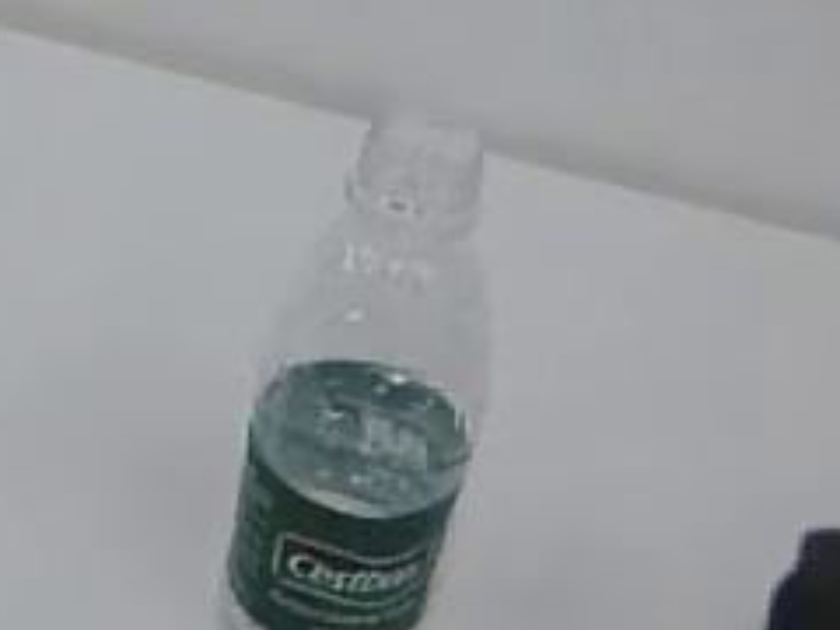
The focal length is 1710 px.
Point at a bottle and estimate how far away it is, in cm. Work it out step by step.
Position in the image: (358, 442)
Opposite edges: (253, 385), (479, 437)
Size in the image = sqrt((479 - 253)**2 + (437 - 385)**2) = 232 px
True size ~ 5.9 cm
Depth = focal length * true size / size in the image = 1710 * 5.9 / 232 = 43.5 cm
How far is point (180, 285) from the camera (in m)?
0.616
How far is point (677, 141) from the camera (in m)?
0.713
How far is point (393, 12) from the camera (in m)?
0.713
